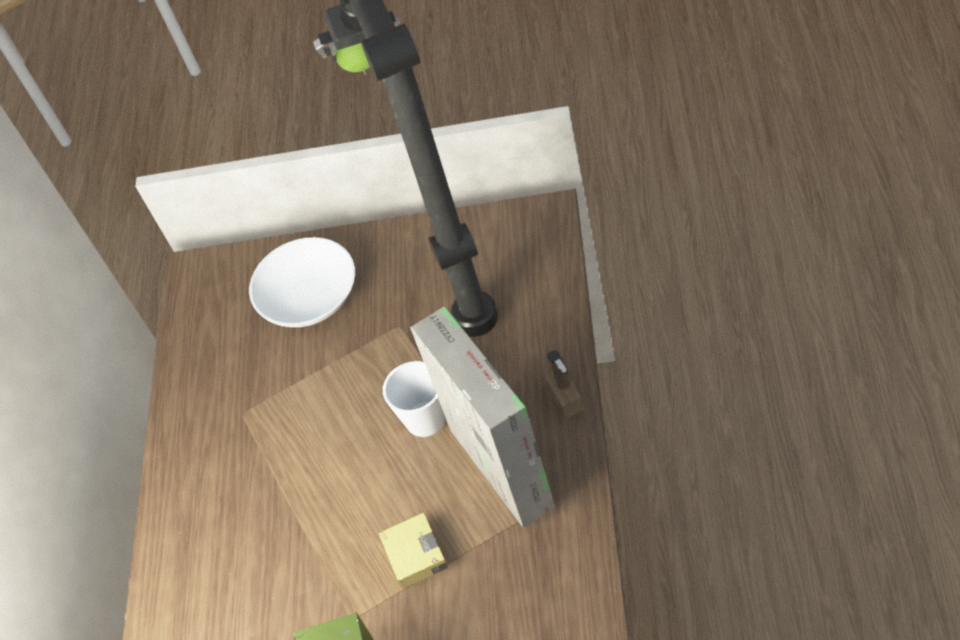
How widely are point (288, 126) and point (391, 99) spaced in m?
1.69

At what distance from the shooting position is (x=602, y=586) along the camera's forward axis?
1887 millimetres

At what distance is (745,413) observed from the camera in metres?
2.70

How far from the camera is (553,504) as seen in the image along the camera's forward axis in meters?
1.96

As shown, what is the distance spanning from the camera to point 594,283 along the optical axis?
8.565 feet

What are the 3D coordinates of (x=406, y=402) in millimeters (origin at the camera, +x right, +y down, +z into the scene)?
(-113, 127, 2092)

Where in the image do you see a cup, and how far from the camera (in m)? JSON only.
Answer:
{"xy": [413, 395], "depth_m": 2.095}

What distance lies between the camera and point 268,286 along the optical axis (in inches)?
90.06

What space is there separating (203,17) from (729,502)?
2.03 m

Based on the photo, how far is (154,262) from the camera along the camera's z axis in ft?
10.58

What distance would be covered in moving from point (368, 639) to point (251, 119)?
1947mm

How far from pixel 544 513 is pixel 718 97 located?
1.54m

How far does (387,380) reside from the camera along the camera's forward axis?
203.7cm

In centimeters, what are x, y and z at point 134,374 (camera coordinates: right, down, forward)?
(-63.1, 10.0, 249.2)

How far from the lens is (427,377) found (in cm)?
206.3

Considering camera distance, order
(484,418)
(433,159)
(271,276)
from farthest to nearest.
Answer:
(271,276), (433,159), (484,418)

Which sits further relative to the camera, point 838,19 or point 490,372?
point 838,19

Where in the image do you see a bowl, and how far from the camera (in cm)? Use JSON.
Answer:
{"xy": [302, 282], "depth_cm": 229.7}

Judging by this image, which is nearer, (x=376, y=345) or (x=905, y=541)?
(x=376, y=345)
